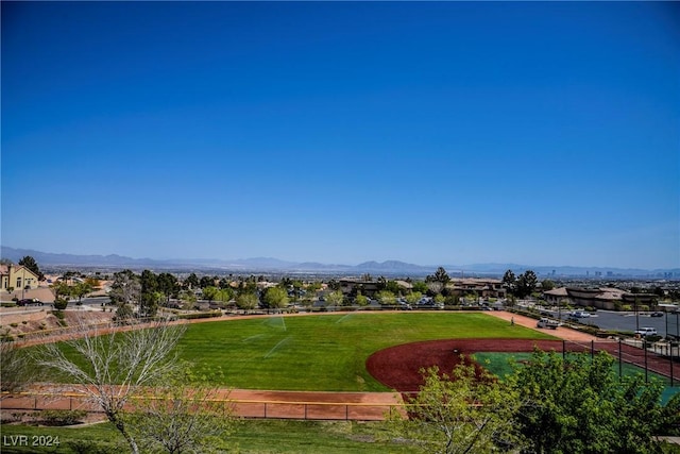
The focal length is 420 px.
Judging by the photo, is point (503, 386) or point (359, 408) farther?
point (359, 408)

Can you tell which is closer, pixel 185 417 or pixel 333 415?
pixel 185 417

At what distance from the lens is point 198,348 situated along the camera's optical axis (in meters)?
43.9

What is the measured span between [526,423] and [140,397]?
566 inches

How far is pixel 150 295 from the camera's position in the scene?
2982 inches

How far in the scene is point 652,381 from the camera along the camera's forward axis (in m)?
14.4

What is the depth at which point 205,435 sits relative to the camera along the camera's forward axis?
1351 centimetres

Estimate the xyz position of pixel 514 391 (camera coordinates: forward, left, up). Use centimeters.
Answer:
(1293, -540, -509)

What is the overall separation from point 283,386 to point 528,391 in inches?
857

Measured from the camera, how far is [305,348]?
44.8 meters

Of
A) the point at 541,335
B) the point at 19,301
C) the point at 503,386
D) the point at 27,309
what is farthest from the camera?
the point at 19,301

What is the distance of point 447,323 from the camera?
65500 mm

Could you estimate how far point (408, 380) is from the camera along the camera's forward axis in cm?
3394

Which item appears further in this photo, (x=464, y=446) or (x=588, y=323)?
(x=588, y=323)

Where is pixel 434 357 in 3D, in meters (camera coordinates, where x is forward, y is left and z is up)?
(41.44, -9.31, -12.94)

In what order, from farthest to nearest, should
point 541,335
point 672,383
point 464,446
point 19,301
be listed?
point 19,301
point 541,335
point 672,383
point 464,446

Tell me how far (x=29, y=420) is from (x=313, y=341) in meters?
29.1

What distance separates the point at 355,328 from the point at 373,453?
135ft

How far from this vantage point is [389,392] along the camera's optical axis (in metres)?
30.8

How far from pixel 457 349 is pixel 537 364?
30.9 meters

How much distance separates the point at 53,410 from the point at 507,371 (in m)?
32.9

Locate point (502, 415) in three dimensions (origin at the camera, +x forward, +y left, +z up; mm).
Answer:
(13523, -5235, -6076)

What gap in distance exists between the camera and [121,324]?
54.2m
